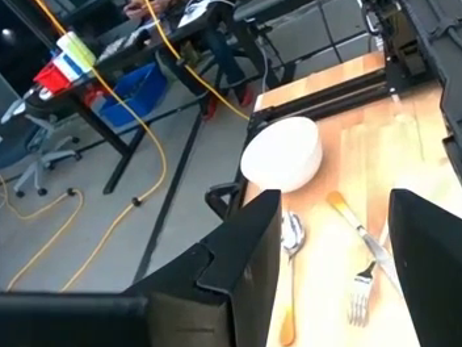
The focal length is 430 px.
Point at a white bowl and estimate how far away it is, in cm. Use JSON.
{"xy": [282, 154], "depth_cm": 76.6}
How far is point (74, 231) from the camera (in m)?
2.85
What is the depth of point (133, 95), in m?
3.52
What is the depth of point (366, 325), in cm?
51.7
